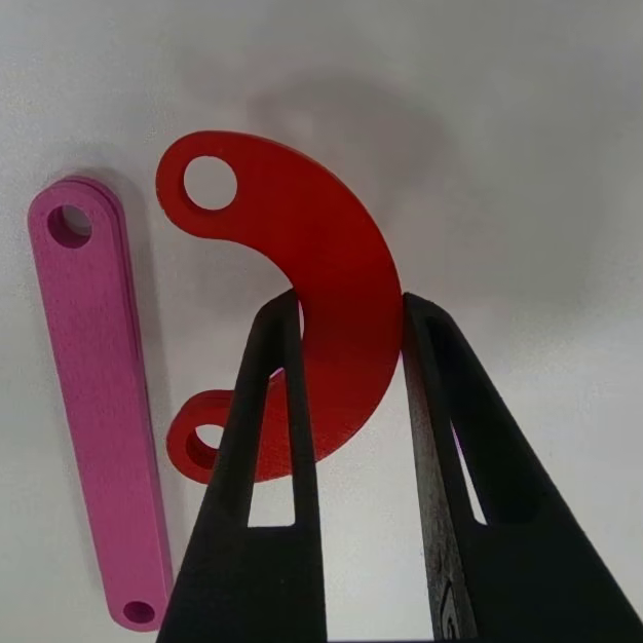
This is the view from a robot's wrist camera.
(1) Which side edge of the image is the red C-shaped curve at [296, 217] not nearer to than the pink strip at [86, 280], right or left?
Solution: left
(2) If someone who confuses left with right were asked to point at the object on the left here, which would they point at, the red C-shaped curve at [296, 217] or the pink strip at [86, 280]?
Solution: the red C-shaped curve
